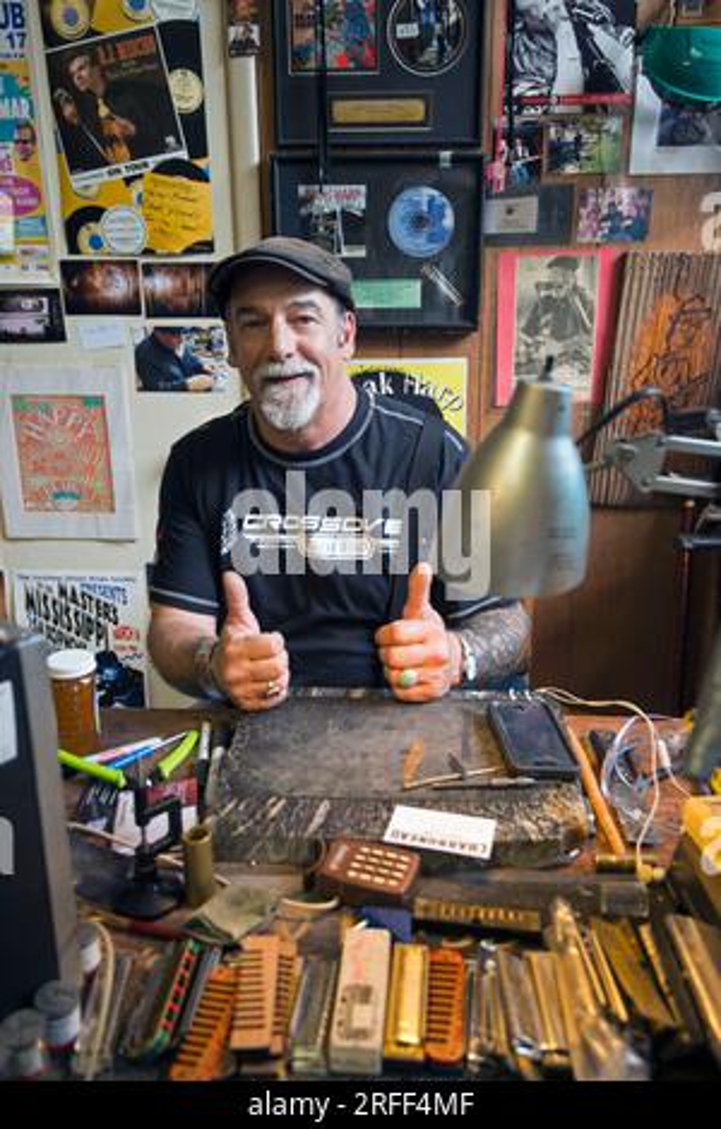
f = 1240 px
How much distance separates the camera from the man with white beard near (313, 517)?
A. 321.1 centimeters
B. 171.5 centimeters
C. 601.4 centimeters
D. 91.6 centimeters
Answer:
B
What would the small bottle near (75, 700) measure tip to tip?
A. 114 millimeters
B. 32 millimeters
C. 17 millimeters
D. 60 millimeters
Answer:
A
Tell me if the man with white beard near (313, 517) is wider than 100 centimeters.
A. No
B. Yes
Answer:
A
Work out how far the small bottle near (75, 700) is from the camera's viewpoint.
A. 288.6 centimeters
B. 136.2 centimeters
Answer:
B
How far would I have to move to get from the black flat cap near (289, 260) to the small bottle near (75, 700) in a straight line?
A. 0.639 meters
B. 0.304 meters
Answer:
A
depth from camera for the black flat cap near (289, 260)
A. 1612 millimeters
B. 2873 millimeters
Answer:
A
